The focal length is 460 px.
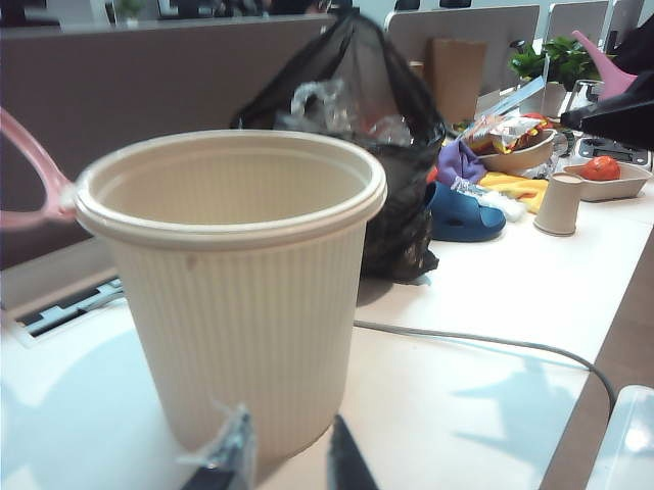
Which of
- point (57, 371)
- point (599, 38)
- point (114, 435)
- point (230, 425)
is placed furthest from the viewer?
point (599, 38)

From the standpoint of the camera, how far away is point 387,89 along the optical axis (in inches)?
24.70

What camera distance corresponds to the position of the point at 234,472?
0.257ft

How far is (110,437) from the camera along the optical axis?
458mm

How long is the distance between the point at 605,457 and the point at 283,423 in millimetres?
312

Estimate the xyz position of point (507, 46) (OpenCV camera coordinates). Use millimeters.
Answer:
(660, -770, 1794)

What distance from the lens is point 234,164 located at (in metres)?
0.49

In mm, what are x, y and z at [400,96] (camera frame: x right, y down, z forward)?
(86, -200, 619)

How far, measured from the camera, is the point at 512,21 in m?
1.77

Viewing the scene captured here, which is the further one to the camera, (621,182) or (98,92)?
(621,182)

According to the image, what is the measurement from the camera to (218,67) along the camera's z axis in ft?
2.69

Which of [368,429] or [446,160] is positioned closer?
[368,429]

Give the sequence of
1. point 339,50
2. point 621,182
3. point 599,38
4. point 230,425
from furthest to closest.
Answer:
point 599,38
point 621,182
point 339,50
point 230,425

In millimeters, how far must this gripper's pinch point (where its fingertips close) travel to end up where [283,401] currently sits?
319

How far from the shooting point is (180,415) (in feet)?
1.36

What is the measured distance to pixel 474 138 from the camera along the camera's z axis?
1062mm

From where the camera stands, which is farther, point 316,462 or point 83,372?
point 83,372

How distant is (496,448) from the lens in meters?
0.46

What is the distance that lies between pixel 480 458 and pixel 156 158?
1.392ft

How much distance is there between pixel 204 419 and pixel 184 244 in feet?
0.63

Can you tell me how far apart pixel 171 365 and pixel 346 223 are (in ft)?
0.62

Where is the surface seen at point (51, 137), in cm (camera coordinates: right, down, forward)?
(-39.4, -15.2, 64.7)

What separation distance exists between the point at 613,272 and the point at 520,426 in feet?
1.32

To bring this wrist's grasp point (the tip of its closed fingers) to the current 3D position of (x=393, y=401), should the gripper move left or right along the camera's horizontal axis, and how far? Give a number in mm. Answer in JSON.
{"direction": "right", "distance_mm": 72}

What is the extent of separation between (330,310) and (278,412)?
106 mm

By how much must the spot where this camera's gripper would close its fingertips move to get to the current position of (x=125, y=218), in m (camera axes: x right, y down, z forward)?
(-0.126, -0.056, 0.204)

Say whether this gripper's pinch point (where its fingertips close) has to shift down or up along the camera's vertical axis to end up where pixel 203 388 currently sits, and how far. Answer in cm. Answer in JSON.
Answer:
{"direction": "down", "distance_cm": 7.8}
